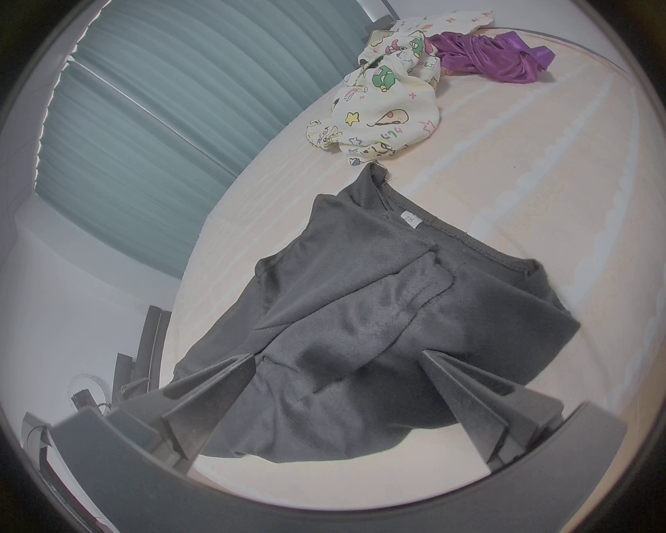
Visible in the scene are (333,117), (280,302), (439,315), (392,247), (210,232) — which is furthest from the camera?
(210,232)

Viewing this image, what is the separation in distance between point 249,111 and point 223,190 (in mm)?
714

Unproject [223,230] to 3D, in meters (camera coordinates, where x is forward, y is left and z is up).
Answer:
(0.550, 0.370, 0.126)

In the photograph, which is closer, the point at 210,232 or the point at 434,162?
the point at 434,162

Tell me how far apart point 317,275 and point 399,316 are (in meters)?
0.085

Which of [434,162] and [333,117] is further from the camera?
[333,117]

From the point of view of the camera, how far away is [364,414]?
0.299ft

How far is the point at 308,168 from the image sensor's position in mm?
327

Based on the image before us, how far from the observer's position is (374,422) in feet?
0.278

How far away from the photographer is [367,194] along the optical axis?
164 millimetres

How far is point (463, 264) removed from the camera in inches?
3.93

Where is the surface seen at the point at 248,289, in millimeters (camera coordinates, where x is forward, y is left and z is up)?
(228, 113, -30)

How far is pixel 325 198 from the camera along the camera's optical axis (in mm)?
186

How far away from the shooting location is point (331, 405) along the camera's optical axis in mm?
104

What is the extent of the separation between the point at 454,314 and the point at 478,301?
15 mm

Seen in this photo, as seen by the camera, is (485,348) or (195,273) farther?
(195,273)

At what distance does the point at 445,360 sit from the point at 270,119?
1663 millimetres

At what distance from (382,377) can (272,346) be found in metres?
0.101

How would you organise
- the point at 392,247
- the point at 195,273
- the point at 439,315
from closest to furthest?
the point at 439,315 < the point at 392,247 < the point at 195,273

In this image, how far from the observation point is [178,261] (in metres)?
1.762

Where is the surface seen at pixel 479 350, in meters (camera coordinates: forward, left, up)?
(0.071, -0.075, -0.043)

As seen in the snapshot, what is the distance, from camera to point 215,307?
0.326m

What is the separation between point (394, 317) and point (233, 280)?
0.312 metres
